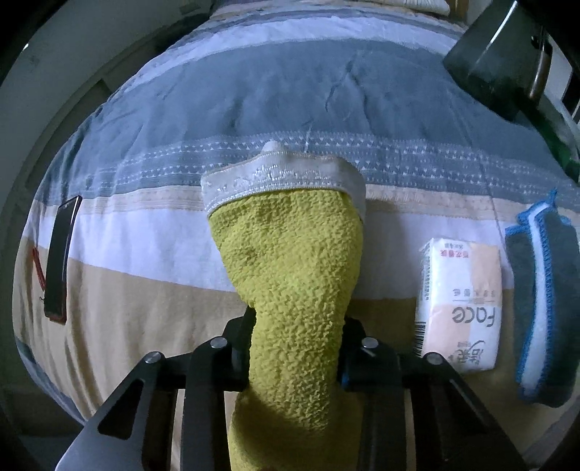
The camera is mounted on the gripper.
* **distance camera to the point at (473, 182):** 0.118 m
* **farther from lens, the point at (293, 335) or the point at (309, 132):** the point at (309, 132)
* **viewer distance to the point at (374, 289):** 0.114 m
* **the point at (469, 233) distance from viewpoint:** 0.109 m
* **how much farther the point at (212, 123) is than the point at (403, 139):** 0.037 m
